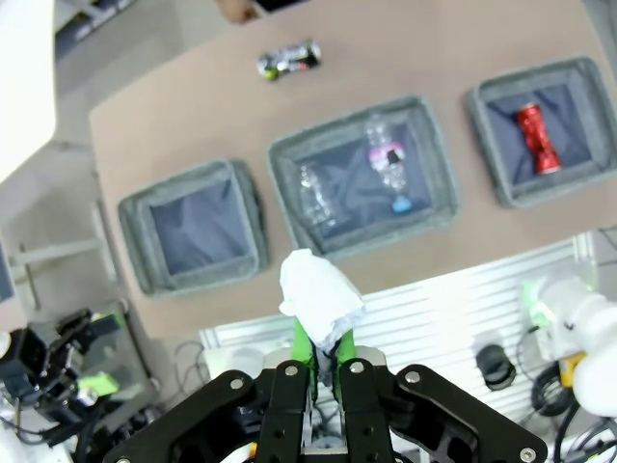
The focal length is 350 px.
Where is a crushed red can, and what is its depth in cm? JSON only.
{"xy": [547, 163], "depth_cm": 50.4}
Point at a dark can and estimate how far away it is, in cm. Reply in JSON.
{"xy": [301, 57], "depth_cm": 58.4}
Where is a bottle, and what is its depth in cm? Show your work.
Pixel: (387, 154)
Edges: (371, 165), (401, 161)
Apparent size = √((401 − 371)² + (165 − 161)²) = 30 px
Actual size ≈ 5.1 cm
Depth = focal length × actual size ÷ apparent size = 350 × 5.1 ÷ 30 = 59.5 cm
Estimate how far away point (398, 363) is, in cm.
81.6
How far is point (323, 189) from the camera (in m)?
0.64
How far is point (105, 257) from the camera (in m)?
1.82
